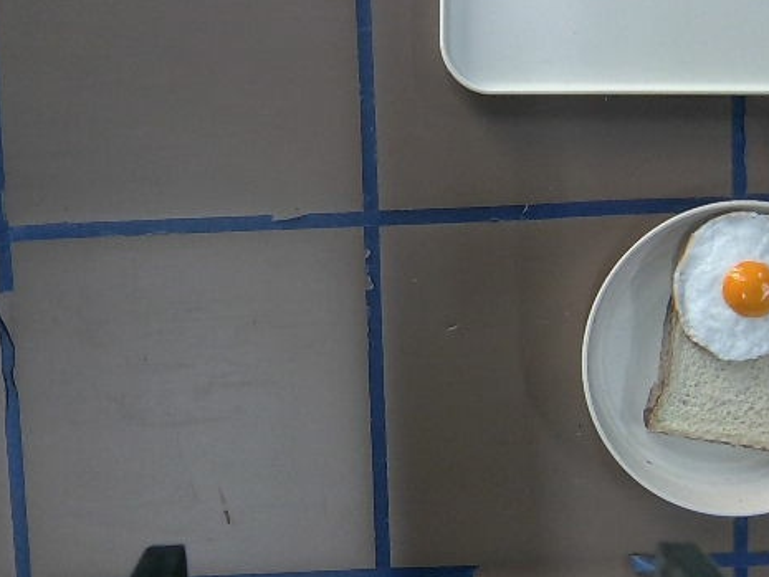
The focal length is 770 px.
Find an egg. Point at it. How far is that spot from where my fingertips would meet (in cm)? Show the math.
Where the fingertips would meet: at (414, 563), depth ~ 16.0 cm
Egg: at (740, 286), depth ~ 46.7 cm
Ahead = object depth - fingertip depth = 46.7 - 16.0 = 30.7 cm
Right of the fingertips ~ 22.2 cm
Down from the fingertips ~ -5.7 cm
Distance = sqrt(ahead**2 + right**2 + down**2) = sqrt(30.7**2 + 22.2**2 + (-5.7)**2) = 38.3 cm
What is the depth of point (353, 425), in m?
0.505
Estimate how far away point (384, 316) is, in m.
0.500
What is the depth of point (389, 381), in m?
0.503
